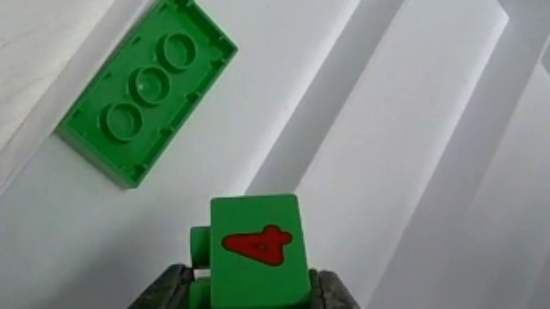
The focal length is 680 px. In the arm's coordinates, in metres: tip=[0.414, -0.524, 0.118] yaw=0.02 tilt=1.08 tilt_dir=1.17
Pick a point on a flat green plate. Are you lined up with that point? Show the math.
Flat green plate: at (149, 86)
Spot straight below the gripper: (93, 270)
Error right in the picture ≈ 0.014 m
Error up in the picture ≈ 0.061 m
Picture right, in the arm's axes = (cos(yaw), sin(yaw)) = (cos(0.02), sin(0.02)) = (1.000, 0.020)
Picture up, in the arm's axes = (-sin(yaw), cos(yaw)) = (-0.020, 1.000)
Move = error right × picture right + error up × picture up = 0.014 × (1.000, 0.020) + 0.061 × (-0.020, 1.000) = (0.013, 0.061) m
Goal = tip + move = (0.414, -0.524) + (0.013, 0.061) = (0.427, -0.463) m
Distance to move = √(0.013² + 0.061²) = 0.062 m
Lined up (within 0.02 m)? 0.062 ≥ 0.02, so no
